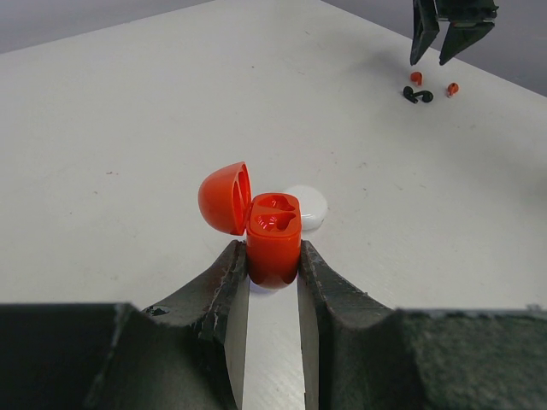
So how far away from us is the spot at pixel column 168, row 226 in this picture? No need to be exact.
It's roughly 0.30 m from the lens.
How far into the scene is the spot at pixel column 169, row 275, counting from the camera? No need to be exact.
0.27 m or so.
From where this photo was taken, how far away is the spot at pixel column 37, row 189? No need to be exact.
It's 0.31 m away.
Tell me if the spot at pixel column 423, row 265 is farther away than the spot at pixel column 320, row 155.
No.
Need to know if the spot at pixel column 457, row 145 is further from the camera than the spot at pixel column 85, row 173.
Yes.
